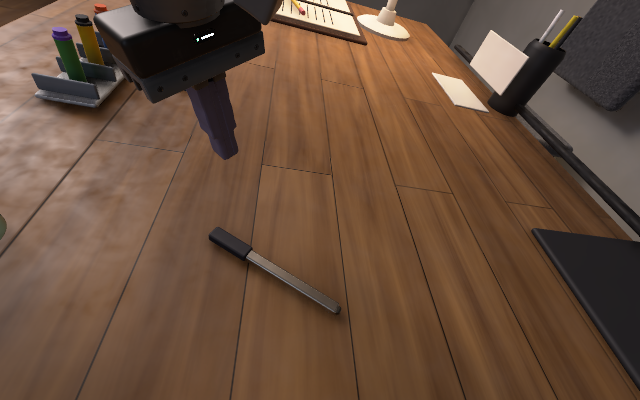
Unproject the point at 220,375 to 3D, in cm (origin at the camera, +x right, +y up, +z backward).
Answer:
(-9.1, -16.1, -26.2)

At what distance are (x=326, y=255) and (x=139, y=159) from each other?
11.88 inches

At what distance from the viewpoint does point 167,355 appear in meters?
0.262

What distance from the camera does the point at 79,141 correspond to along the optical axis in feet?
1.334

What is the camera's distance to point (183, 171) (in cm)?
41.6

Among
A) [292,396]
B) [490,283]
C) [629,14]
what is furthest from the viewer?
[629,14]

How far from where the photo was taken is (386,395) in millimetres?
284

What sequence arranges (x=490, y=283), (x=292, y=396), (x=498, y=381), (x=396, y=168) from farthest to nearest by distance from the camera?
(x=396, y=168), (x=490, y=283), (x=498, y=381), (x=292, y=396)

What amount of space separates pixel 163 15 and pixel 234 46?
2.34 inches

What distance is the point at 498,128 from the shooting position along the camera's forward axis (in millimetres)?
811

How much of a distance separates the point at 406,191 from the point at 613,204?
463 millimetres

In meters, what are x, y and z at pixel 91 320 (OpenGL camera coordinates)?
(-0.213, -0.113, -0.266)

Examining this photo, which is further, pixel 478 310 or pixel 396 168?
pixel 396 168

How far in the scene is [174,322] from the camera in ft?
0.925

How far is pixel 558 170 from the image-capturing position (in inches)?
28.47

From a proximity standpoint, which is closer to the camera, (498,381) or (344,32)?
(498,381)

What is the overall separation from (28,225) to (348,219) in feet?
1.250

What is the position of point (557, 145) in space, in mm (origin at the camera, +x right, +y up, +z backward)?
(604, 139, -724)

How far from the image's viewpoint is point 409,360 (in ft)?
1.026

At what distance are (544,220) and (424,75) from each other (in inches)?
24.40

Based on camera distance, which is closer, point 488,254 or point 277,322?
point 277,322

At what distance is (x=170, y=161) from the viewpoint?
1.389ft

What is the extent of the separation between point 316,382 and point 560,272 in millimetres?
437
